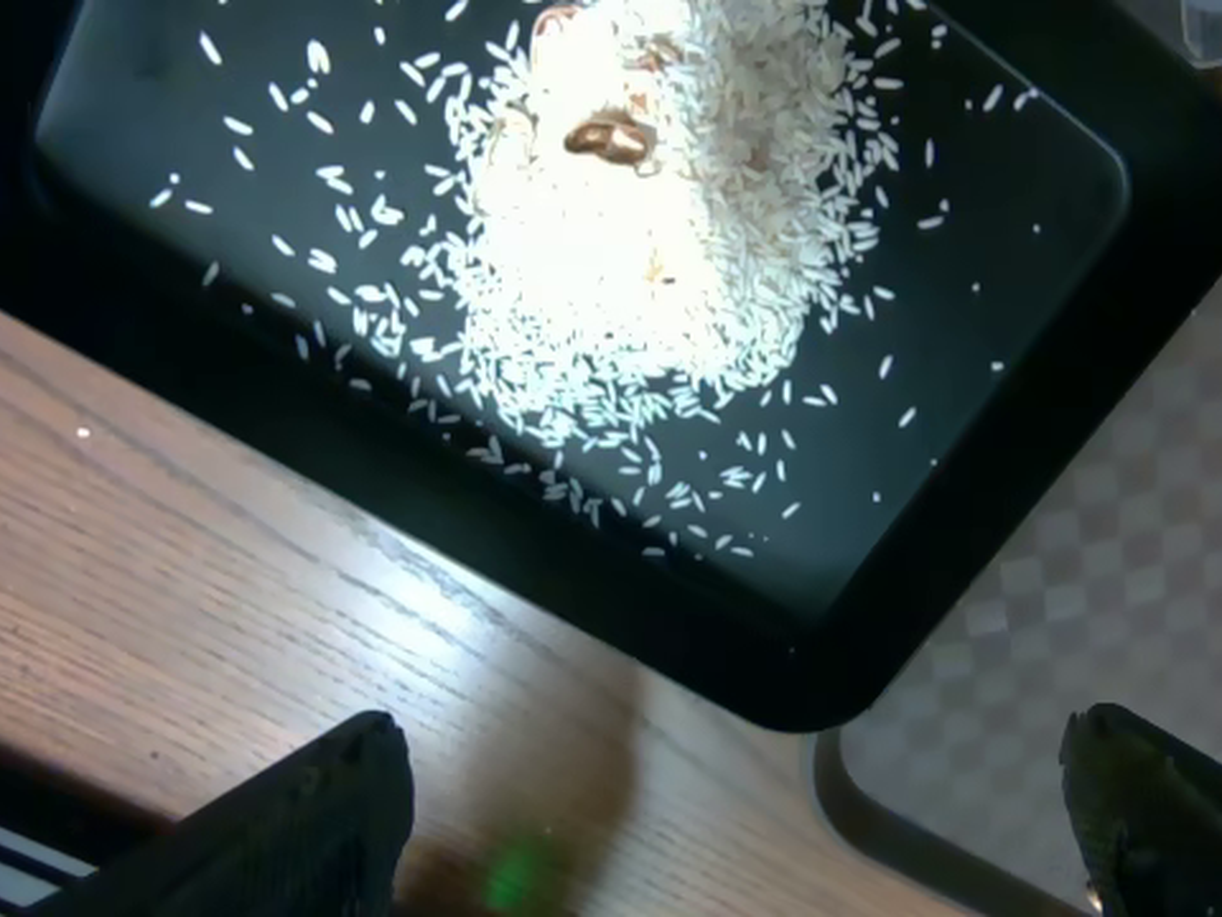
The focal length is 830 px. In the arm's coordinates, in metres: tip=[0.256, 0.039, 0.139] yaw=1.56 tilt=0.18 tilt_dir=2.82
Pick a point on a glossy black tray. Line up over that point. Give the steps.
Glossy black tray: pixel (1032, 306)
Going straight down, the gripper lands at: (701, 431)
Error right in the image ~ 0.092 m
Error up in the image ~ 0.036 m
Image right, in the arm's axes = (cos(yaw), sin(yaw)) = (cos(1.56), sin(1.56)) = (0.011, 1.000)
Image up, in the arm's axes = (-sin(yaw), cos(yaw)) = (-1.000, 0.011)
Move = error right * image right + error up * image up = 0.092 * (0.011, 1.000) + 0.036 * (-1.000, 0.011) = (-0.035, 0.092) m
Target = tip + move = (0.256, 0.039) + (-0.035, 0.092) = (0.221, 0.131) m
Distance to move = sqrt((-0.035)**2 + 0.092**2) = 0.098 m
Lined up before the move (within 0.02 m)? 0.098 >= 0.02, so no
